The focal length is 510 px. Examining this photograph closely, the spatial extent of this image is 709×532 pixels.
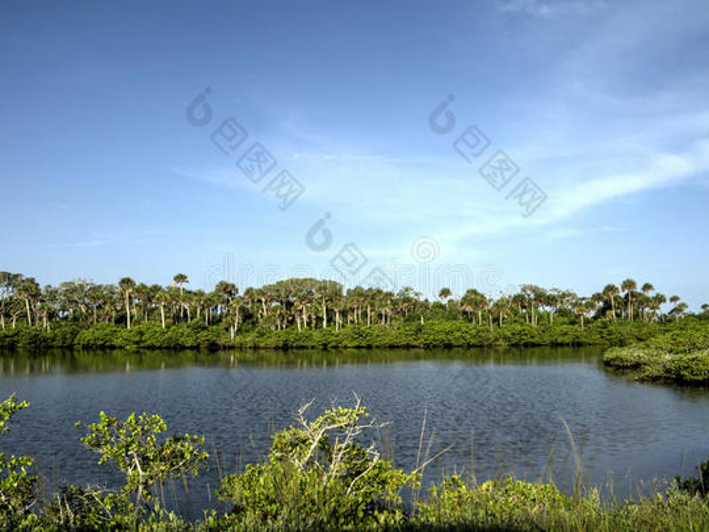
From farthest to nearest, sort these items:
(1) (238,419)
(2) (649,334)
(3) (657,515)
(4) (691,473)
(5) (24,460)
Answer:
(2) (649,334) > (1) (238,419) > (4) (691,473) > (5) (24,460) > (3) (657,515)

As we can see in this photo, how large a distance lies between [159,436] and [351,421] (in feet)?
65.2

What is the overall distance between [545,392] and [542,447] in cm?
1866

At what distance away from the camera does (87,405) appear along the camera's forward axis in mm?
35325

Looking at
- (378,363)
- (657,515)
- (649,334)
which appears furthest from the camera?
(649,334)

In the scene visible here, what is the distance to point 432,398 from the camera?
38699mm

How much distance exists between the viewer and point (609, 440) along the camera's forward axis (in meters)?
25.5

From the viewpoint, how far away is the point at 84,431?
89.9ft

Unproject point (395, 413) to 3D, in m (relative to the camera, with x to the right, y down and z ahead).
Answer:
(2.69, 9.59, 33.15)

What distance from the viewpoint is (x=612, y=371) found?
5324cm

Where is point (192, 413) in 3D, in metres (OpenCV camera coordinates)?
(-10.44, 9.50, 33.00)

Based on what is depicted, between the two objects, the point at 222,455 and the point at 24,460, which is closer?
the point at 24,460

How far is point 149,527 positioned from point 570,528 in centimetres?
601

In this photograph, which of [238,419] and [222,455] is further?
[238,419]

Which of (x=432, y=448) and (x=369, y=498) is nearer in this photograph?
(x=369, y=498)

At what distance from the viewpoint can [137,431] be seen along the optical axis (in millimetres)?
10139

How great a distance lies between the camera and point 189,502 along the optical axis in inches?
661

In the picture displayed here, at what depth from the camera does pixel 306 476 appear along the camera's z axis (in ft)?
27.5

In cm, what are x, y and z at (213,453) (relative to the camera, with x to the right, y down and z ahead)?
(-633, 845, 2298)

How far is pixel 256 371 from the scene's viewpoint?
56.2m

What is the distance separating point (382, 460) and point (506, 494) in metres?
2.50

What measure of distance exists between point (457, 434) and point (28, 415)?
84.8 feet

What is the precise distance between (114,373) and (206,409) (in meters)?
24.0
